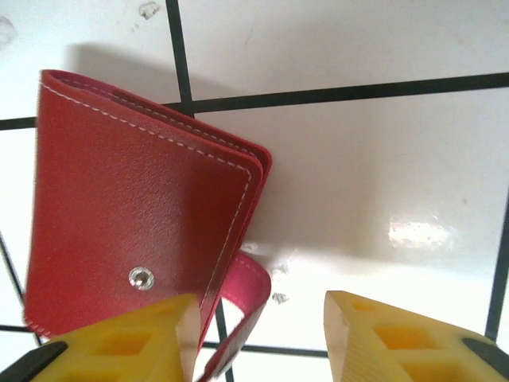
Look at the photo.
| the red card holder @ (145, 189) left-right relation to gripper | Left |
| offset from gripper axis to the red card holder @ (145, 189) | 3.4 centimeters left / 3.2 centimeters up |
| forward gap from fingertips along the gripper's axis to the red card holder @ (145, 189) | 1.6 centimeters |
